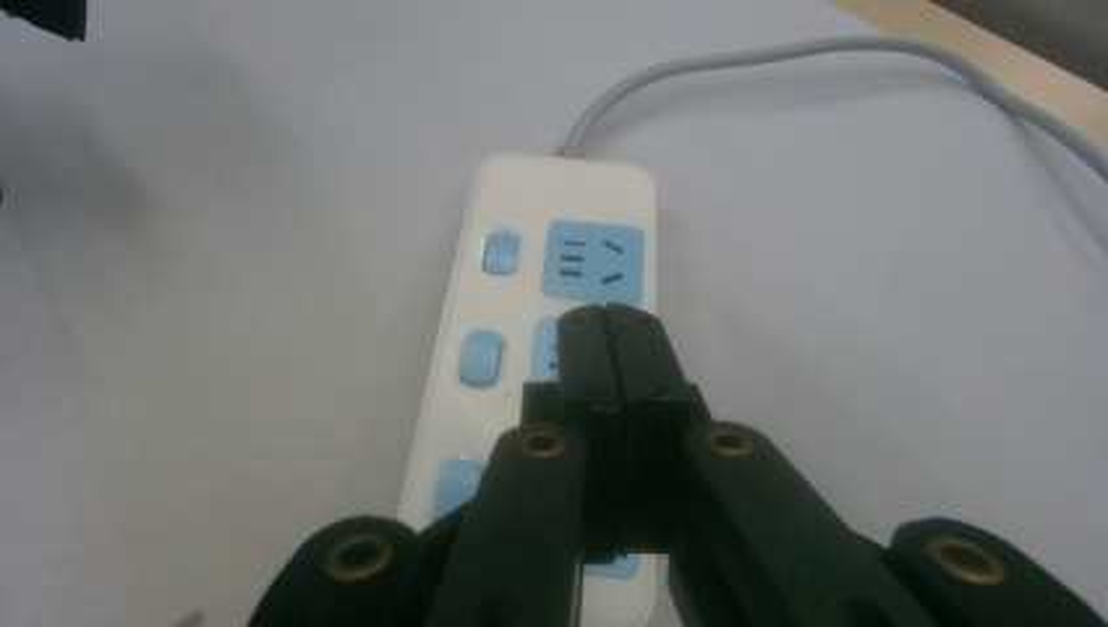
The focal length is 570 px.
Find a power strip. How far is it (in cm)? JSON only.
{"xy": [560, 244], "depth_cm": 19.9}
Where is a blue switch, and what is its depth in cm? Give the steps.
Location: (482, 348)
Opposite edges: (477, 386), (485, 329)
Span in the image = √((485 - 477)² + (386 - 329)²) = 58 px
True span ≈ 1.9 cm
Distance from the camera = focal length × true span / span in the image = 570 × 1.9 / 58 = 18.7 cm
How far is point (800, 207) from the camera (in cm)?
25.2
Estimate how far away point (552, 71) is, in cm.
29.0
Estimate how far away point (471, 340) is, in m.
0.18
